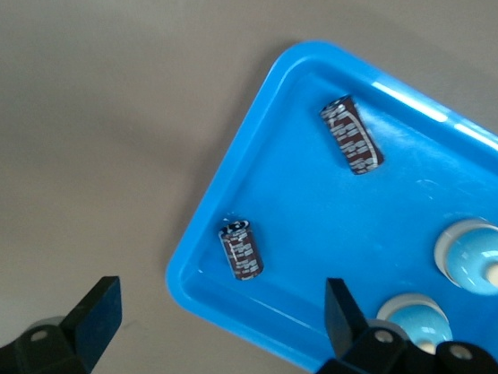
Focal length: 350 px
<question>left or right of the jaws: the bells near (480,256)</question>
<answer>Right for the bells near (480,256).</answer>
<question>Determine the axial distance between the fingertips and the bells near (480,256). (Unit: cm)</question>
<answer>The bells near (480,256) is 11.7 cm ahead.</answer>
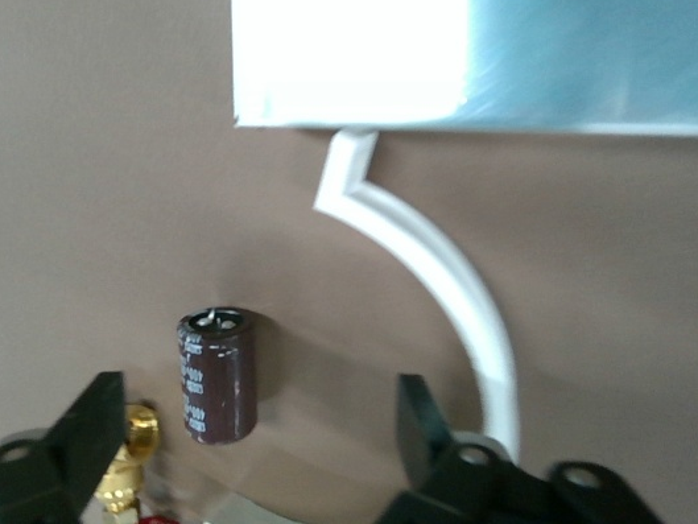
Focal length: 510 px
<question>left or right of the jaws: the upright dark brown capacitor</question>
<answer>Left for the upright dark brown capacitor.</answer>
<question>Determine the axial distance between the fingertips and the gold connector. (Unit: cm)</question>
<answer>The gold connector is 5.8 cm ahead.</answer>
